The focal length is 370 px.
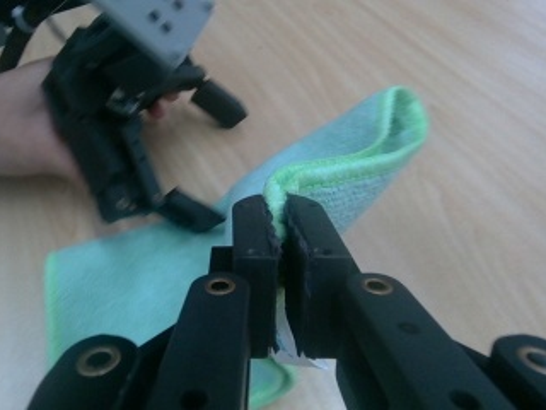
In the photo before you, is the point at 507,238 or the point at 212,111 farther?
the point at 212,111

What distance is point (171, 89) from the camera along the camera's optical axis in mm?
242

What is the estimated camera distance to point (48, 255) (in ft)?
0.765

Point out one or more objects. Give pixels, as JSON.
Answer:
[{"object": "cloth", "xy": [342, 161]}]

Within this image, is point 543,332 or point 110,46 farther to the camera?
point 543,332

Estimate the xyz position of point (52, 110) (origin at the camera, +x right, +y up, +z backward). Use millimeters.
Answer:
(-121, 52, -192)

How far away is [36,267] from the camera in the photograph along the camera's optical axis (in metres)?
0.231

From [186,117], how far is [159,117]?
0.054 meters

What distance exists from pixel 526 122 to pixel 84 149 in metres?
0.316

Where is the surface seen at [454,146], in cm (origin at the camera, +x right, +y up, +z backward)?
(13.4, 4.4, -28.7)

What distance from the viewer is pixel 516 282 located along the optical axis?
0.228 metres

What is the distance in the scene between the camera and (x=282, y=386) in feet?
0.624

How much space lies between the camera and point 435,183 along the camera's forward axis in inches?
10.55

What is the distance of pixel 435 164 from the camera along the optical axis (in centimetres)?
27.7

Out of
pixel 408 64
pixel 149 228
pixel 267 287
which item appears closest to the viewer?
pixel 267 287

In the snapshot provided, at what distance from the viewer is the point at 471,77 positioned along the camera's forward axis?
33.1 centimetres

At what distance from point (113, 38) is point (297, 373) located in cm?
19.2

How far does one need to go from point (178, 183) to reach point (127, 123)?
0.072 metres
